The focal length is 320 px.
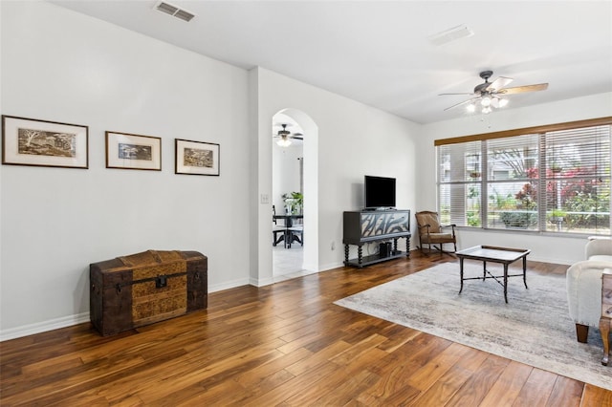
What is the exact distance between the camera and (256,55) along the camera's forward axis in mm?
3799

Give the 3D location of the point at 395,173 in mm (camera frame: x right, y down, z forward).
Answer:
(1825, -615, 6539)

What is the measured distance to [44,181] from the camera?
2764mm

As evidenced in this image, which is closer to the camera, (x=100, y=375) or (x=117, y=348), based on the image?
(x=100, y=375)

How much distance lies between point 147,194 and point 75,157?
0.71 meters

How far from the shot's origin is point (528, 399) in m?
1.81

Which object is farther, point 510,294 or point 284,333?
point 510,294

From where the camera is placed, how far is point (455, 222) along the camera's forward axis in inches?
268

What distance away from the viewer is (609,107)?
5090 millimetres

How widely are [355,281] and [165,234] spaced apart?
8.12ft

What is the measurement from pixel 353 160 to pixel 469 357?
12.3 ft

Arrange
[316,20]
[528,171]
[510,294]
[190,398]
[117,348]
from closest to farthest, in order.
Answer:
1. [190,398]
2. [117,348]
3. [316,20]
4. [510,294]
5. [528,171]

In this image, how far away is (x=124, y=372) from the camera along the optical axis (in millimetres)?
2096

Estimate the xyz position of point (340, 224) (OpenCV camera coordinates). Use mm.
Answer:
(581, 358, 5332)

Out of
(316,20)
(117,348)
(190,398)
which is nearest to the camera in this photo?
(190,398)

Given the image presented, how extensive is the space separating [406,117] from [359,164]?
1896mm

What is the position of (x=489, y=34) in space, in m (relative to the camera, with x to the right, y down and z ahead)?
(1.87, -1.72, 3.27)

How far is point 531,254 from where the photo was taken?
5.80 metres

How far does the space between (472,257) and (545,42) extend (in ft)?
8.04

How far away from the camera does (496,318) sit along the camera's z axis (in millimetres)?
3012

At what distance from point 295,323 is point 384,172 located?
408 cm

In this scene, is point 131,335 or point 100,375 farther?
point 131,335

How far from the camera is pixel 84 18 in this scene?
117 inches
